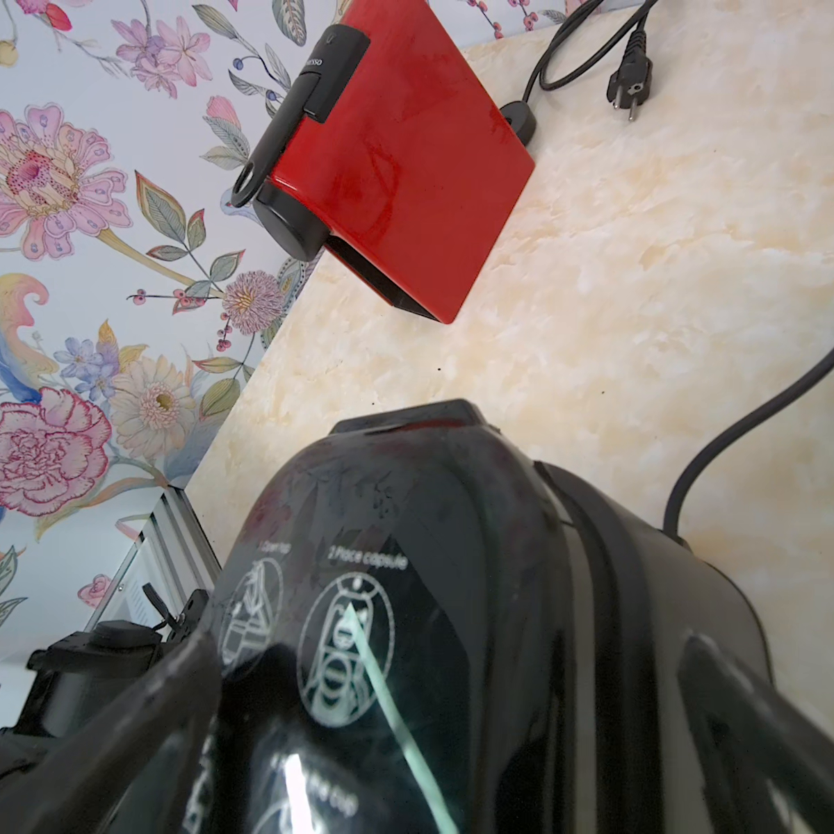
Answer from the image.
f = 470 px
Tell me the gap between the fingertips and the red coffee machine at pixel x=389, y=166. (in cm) 36.8
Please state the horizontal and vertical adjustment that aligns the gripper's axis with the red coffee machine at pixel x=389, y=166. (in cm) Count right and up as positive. -5.3, 7.7
